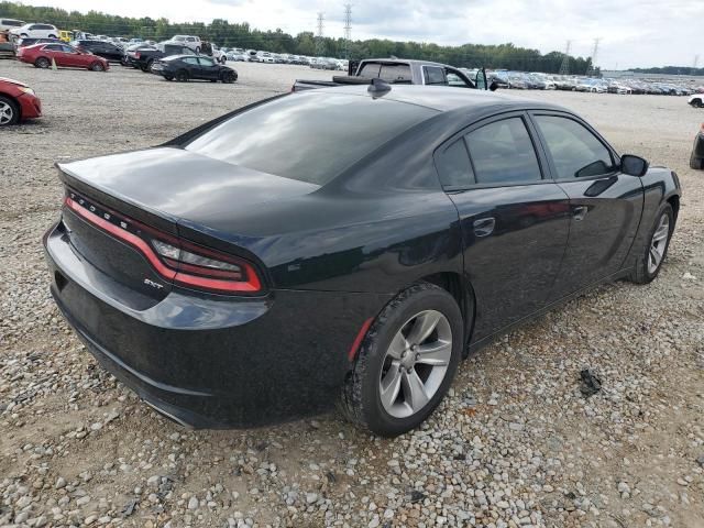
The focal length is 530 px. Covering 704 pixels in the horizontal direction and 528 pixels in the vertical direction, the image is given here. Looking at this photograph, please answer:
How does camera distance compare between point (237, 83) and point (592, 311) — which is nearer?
point (592, 311)

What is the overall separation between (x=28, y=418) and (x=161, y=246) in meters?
1.31

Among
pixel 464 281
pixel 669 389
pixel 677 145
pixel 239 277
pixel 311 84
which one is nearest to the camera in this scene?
pixel 239 277

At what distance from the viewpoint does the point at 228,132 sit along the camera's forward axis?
3037 millimetres

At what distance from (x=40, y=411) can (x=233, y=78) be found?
28435 millimetres

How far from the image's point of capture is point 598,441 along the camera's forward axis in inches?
106

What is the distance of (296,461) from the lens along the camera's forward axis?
7.98ft

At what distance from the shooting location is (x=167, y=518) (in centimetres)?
209

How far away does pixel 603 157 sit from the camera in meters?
3.74

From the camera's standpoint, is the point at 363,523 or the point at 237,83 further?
the point at 237,83

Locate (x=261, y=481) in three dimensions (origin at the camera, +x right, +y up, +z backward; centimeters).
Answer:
(-40, -95, -230)

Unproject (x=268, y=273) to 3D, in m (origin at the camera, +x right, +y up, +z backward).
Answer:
(-0.30, -0.03, -1.91)

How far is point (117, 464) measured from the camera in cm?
233

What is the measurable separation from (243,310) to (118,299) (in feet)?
1.87

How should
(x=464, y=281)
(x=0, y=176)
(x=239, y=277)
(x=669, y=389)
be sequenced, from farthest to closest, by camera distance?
(x=0, y=176)
(x=669, y=389)
(x=464, y=281)
(x=239, y=277)

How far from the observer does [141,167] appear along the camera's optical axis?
2471 mm

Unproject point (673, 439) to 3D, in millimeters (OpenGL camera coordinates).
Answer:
(1665, -908, -2732)

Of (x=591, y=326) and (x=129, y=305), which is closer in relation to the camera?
(x=129, y=305)

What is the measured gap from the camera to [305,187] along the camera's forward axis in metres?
2.31

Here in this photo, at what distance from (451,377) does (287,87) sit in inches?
1039

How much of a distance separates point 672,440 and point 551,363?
2.59 feet

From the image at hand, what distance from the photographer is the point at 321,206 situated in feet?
7.10

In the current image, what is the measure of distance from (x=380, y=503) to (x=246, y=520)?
0.55 m
